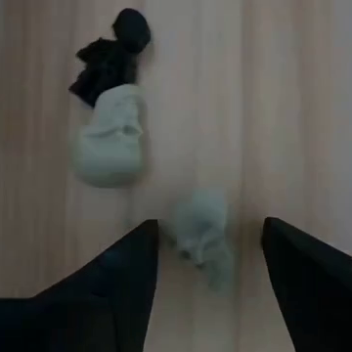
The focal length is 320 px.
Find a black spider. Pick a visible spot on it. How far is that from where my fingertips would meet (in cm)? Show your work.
Where the fingertips would meet: at (210, 232), depth ≈ 10.9 cm
Black spider: at (113, 53), depth ≈ 10.5 cm
Ahead = object depth − fingertip depth = 10.5 − 10.9 = -0.4 cm
Right of the fingertips ≈ -3.2 cm
Down from the fingertips ≈ -6.0 cm
Total distance = √(ahead² + right² + down²) = √((-0.4)² + (-3.2)² + (-6.0)²) = 6.8 cm
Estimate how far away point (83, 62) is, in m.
0.113
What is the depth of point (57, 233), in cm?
11.3
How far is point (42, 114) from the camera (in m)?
0.114
